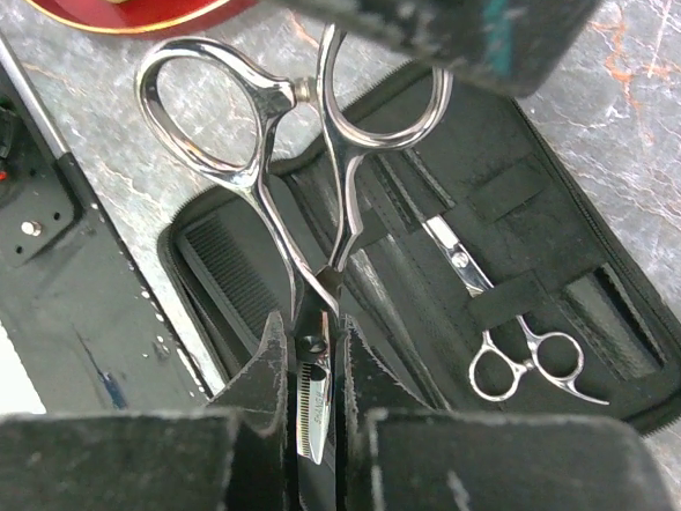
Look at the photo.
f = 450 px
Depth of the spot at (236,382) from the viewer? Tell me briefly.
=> The camera is 91 mm from the spot at (236,382).
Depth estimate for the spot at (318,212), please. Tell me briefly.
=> The depth is 266 mm.
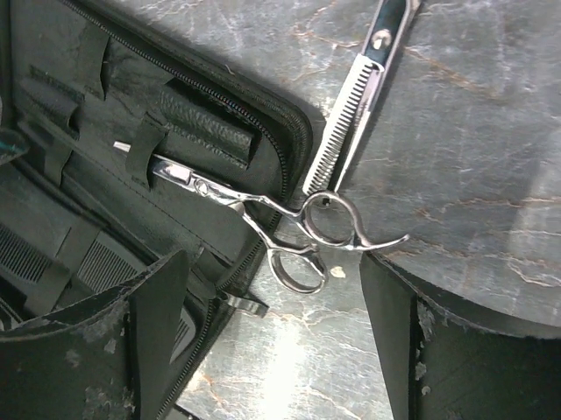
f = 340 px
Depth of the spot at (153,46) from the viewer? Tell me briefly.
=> The camera is 168 mm from the spot at (153,46).
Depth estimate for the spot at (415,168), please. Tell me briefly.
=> The depth is 139 mm.
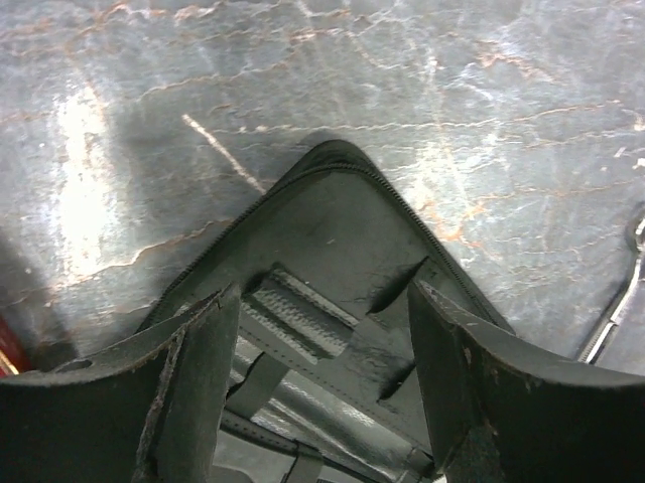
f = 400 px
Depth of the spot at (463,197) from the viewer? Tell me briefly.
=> The camera is 196 mm from the spot at (463,197).
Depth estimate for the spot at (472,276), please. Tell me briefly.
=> The depth is 217 mm.
